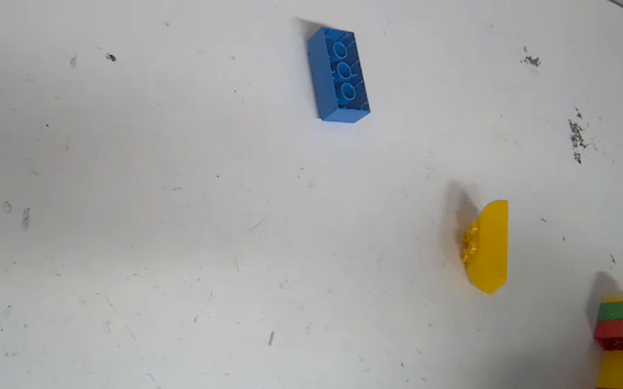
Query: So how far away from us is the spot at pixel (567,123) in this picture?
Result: about 57.1 centimetres
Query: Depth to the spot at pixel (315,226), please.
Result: about 33.4 centimetres
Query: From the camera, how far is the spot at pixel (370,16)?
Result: about 43.3 centimetres
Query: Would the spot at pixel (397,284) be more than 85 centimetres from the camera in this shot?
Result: no
